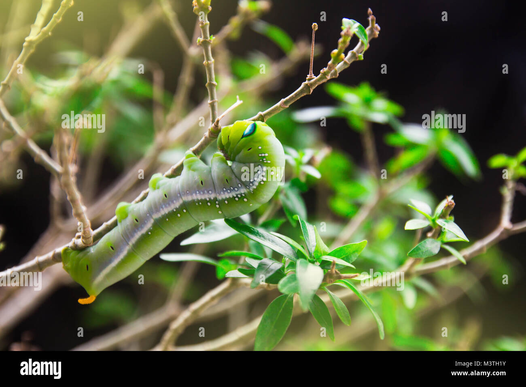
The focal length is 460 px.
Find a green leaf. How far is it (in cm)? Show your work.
Position in the image: (264, 239)
Endpoints: (225, 219), (297, 256)
Size in pixels = sqrt((297 - 225)^2 + (256 - 219)^2) = 81 px
True size ≈ 2.1 cm
Distance = focal length * true size / size in pixels = 460 * 2.1 / 81 = 11.9 cm
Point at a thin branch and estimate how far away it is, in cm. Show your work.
Position in the image: (322, 75)
Endpoints: (252, 120), (378, 30)
Size in pixels = sqrt((378 - 252)^2 + (120 - 30)^2) = 155 px
True size ≈ 4.0 cm
Distance = focal length * true size / size in pixels = 460 * 4.0 / 155 = 11.9 cm
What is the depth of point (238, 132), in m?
0.129
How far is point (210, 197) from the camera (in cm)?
13.1
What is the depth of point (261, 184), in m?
0.126
